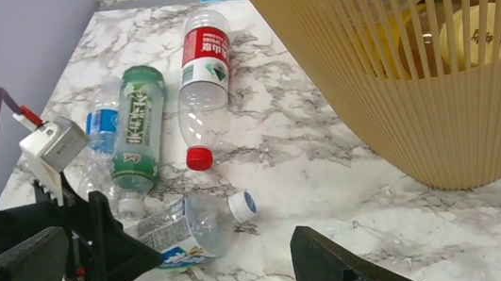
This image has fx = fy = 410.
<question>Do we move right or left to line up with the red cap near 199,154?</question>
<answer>right</answer>
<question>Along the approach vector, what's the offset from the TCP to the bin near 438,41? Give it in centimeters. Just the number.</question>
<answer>8.6</answer>
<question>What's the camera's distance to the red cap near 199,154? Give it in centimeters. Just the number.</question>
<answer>48.4</answer>
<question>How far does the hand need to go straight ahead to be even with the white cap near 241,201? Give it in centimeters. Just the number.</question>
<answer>17.6</answer>
